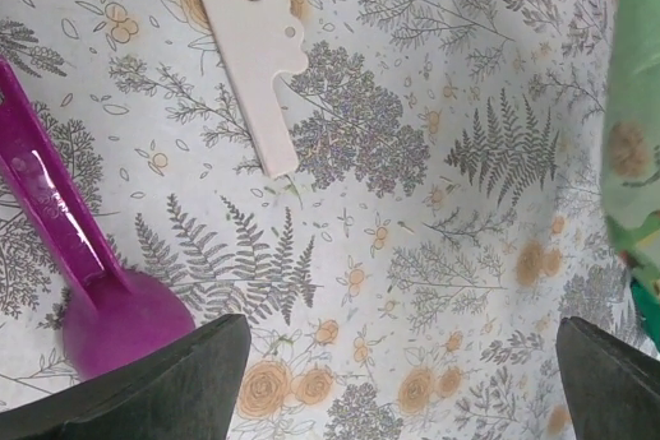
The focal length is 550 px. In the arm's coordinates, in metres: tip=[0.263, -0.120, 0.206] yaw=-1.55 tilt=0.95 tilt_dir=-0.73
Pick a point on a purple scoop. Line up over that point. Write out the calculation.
Purple scoop: pixel (128, 316)
Going straight down, the gripper lands at: (148, 224)
Gap right in the picture ≈ -0.024 m
Gap up in the picture ≈ -0.037 m
Picture right, in the arm's axes = (cos(yaw), sin(yaw)) = (cos(-1.55), sin(-1.55)) = (0.021, -1.000)
Picture up, in the arm's axes = (-sin(yaw), cos(yaw)) = (1.000, 0.021)
Move = gap right * picture right + gap up * picture up = -0.024 * (0.021, -1.000) + (-0.037) * (1.000, 0.021) = (-0.038, 0.023) m
New position = tip + move = (0.263, -0.120) + (-0.038, 0.023) = (0.225, -0.097) m
Distance to move = sqrt((-0.038)^2 + 0.023^2) = 0.044 m
Lined up to begin with (within 0.02 m)? 0.044 >= 0.02, so no
